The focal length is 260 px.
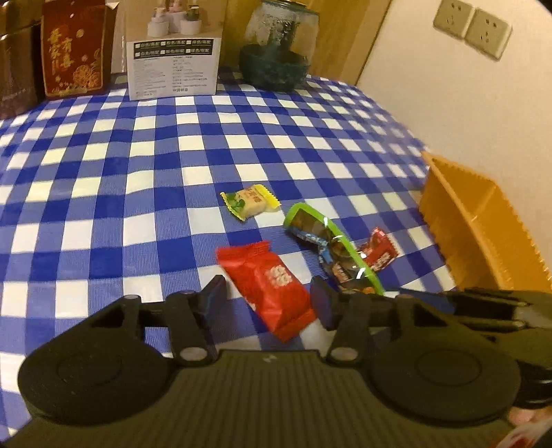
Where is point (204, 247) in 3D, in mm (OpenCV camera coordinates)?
(-48, 22, 187)

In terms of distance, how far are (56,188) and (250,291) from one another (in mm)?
206

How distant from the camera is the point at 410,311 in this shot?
0.077 m

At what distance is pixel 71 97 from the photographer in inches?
11.02

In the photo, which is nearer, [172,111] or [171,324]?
[171,324]

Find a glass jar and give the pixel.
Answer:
[279, 52]

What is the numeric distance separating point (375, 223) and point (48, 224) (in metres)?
0.310

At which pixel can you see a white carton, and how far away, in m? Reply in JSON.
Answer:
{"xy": [173, 65], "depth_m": 0.295}

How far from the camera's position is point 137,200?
201 millimetres

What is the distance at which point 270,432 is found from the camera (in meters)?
0.036

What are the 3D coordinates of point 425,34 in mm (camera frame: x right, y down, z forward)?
(336, -392, 366)

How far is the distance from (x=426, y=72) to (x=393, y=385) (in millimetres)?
581

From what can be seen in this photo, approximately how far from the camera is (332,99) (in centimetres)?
46.2

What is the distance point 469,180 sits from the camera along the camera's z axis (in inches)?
11.20

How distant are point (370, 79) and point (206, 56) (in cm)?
44.2

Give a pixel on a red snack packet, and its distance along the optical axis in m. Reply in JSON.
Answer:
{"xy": [273, 286], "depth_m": 0.152}

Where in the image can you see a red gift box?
(74, 52)

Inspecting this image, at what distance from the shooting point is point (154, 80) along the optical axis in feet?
0.986

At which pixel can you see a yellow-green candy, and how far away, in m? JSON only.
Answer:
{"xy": [250, 202], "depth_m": 0.214}

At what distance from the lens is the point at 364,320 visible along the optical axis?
0.248 ft

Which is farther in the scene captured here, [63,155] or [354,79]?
[354,79]

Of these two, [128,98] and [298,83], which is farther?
[298,83]
